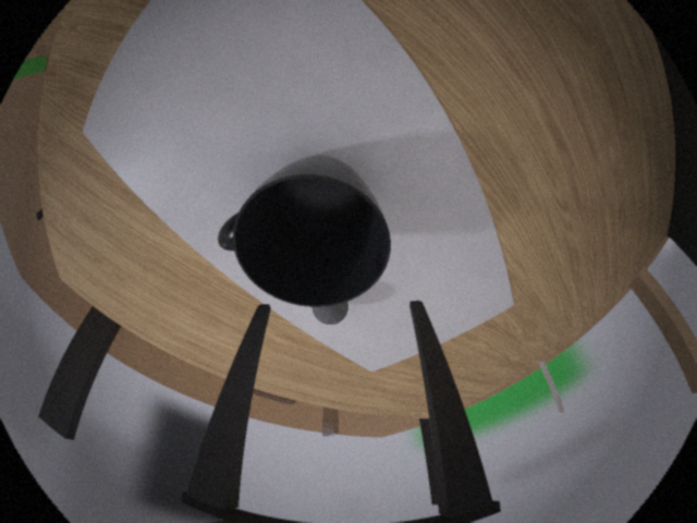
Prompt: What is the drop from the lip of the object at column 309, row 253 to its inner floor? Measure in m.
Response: Roughly 0.08 m

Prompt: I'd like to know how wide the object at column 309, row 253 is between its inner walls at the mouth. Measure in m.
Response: Roughly 0.10 m

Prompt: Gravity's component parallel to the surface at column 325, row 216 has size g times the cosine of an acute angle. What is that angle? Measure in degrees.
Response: Roughly 90 deg

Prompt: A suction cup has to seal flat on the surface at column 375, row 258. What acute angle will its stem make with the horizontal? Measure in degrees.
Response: Roughly 3 deg

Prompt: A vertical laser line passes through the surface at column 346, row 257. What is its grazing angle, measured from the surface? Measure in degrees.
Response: Roughly 7 deg

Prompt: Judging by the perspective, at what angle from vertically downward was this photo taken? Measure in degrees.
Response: Roughly 38 deg

